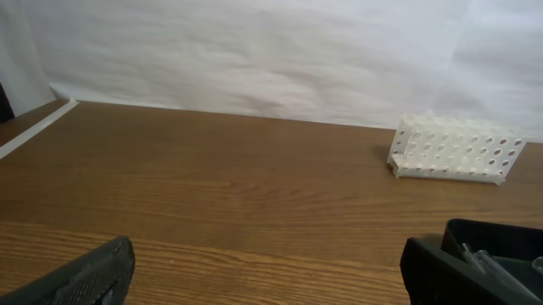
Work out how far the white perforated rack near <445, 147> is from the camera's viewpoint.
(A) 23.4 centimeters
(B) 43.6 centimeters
B
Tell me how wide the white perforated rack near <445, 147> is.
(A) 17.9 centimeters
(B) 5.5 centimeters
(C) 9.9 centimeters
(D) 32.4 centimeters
C
